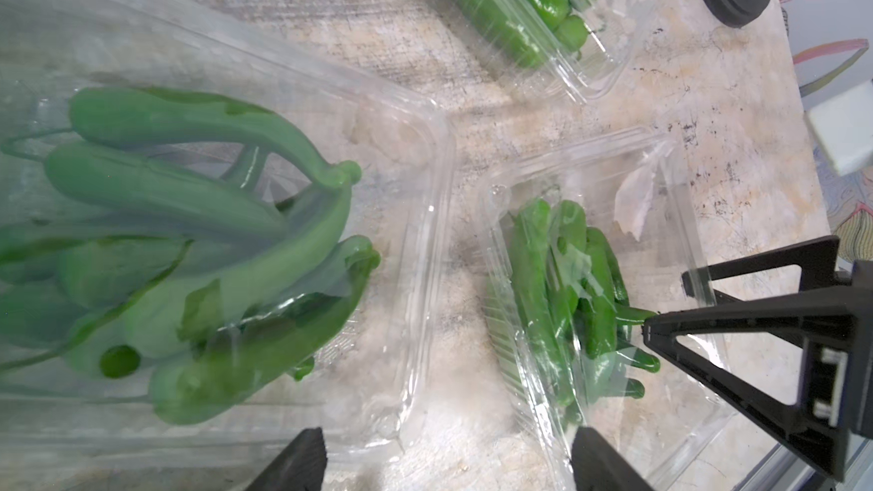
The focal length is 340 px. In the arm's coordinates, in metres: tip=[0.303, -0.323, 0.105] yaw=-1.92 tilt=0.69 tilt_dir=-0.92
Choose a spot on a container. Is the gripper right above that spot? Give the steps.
Container: at (74, 28)
Spot straight below the gripper: (380, 377)
Offset right in the image ≈ -0.131 m
Offset up in the image ≈ 0.144 m
Image right, in the arm's axes = (cos(yaw), sin(yaw)) = (cos(-1.92), sin(-1.92)) = (-0.342, -0.940)
Image up, in the arm's axes = (-sin(yaw), cos(yaw)) = (0.940, -0.342)
Move = offset right × image right + offset up × image up = -0.131 × (-0.342, -0.940) + 0.144 × (0.940, -0.342) = (0.180, 0.074) m
Goal = tip + move = (0.303, -0.323) + (0.180, 0.074) = (0.483, -0.249) m
Length of the move = √(0.180² + 0.074²) = 0.195 m
Lined up (within 0.02 m)? 0.195 ≥ 0.02, so no
